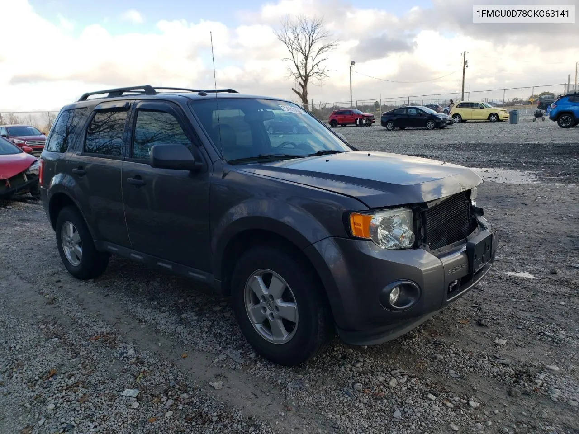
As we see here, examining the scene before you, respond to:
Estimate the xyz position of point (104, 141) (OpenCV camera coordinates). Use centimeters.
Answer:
(-181, -74, 455)

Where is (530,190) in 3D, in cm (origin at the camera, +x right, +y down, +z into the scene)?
(455, -51, 879)

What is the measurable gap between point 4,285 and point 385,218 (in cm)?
442

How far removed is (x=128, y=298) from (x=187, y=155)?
1.91m

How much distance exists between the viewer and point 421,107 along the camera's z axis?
3052 centimetres

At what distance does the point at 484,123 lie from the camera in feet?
112

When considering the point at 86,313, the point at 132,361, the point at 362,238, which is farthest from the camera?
the point at 86,313

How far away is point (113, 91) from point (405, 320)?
3766mm

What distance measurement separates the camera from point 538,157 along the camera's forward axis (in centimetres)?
1324

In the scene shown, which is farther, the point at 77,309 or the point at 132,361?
the point at 77,309

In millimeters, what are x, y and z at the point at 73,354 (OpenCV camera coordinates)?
(-1634, 1044, 3533)

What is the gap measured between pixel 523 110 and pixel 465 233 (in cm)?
5023

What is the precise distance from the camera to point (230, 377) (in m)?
3.15

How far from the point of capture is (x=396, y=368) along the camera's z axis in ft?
10.4

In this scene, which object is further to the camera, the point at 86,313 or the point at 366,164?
the point at 86,313

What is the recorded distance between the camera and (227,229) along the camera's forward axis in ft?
10.8

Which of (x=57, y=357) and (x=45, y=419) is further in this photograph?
(x=57, y=357)

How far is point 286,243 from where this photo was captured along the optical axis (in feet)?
10.1

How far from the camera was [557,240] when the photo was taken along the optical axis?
561 cm

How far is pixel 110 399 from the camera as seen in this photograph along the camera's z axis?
2.97 meters

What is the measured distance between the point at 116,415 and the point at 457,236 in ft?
8.10

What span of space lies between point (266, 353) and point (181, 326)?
39.5 inches

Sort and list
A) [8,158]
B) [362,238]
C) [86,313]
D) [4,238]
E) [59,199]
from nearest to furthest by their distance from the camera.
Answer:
[362,238] → [86,313] → [59,199] → [4,238] → [8,158]
